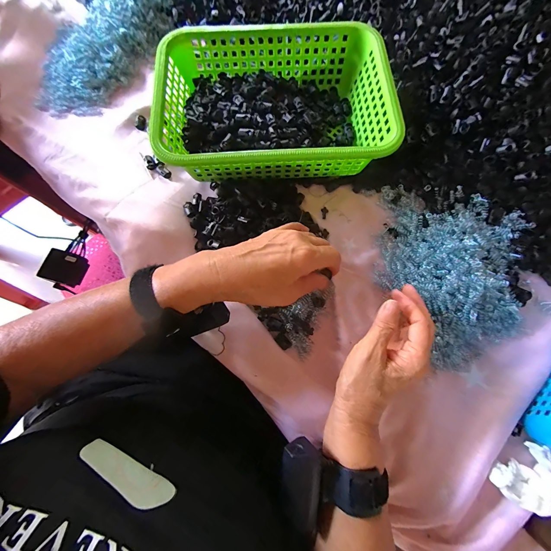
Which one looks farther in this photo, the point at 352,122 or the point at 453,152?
the point at 352,122

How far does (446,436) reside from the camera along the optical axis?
29.8cm

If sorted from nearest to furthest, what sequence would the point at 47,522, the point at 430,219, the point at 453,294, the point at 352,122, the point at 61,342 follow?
the point at 47,522 < the point at 61,342 < the point at 453,294 < the point at 430,219 < the point at 352,122

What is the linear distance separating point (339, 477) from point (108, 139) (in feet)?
1.715

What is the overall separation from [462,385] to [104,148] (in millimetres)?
587

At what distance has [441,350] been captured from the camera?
31.6 centimetres

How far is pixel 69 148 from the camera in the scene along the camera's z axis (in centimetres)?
40.0

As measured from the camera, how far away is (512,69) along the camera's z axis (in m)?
0.323

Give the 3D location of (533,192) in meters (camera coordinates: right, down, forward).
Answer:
(0.333, -0.108, 0.342)

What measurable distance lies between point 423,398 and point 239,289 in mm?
254

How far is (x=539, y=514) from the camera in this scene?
0.260 meters

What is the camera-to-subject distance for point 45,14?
480 millimetres

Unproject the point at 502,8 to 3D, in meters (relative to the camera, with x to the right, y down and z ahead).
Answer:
(0.273, -0.321, 0.318)

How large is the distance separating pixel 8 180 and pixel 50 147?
0.905 feet

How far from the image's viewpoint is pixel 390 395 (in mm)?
242

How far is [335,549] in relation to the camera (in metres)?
0.238

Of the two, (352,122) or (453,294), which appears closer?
(453,294)

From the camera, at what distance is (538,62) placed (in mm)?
314

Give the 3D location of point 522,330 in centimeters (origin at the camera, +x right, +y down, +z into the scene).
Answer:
(30.9, 6.8, 33.1)

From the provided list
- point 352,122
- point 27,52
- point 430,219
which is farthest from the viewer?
point 27,52

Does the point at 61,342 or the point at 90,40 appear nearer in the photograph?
the point at 61,342

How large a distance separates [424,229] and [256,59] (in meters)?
0.344

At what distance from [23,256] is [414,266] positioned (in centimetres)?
134.8
